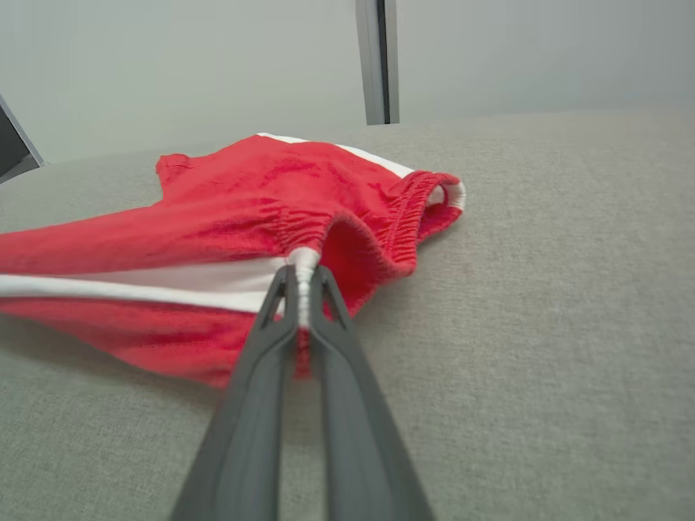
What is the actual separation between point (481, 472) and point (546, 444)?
2.8cm

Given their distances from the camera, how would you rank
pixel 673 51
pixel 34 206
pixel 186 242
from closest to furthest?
pixel 186 242, pixel 34 206, pixel 673 51

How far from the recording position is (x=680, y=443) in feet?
0.449

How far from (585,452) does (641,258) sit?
119 millimetres

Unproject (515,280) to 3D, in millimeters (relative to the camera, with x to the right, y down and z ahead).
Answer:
(89, 10, 201)

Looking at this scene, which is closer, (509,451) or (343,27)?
(509,451)

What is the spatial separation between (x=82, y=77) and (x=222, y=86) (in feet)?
1.185

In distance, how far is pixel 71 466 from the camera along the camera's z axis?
150 mm

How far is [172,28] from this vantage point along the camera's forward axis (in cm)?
64.6

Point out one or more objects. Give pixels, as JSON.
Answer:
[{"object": "garment", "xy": [252, 216]}]

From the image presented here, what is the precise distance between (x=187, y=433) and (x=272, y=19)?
2.272 ft

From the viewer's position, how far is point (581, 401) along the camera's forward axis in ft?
0.498

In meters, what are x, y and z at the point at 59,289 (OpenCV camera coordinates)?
(-0.128, 0.013, 0.142)

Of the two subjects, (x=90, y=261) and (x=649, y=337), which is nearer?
(x=90, y=261)

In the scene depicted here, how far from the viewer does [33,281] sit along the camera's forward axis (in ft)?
0.473

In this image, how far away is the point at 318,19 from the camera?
60.8cm

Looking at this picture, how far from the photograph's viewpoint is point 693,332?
16.8cm

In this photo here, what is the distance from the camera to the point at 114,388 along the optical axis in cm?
17.7
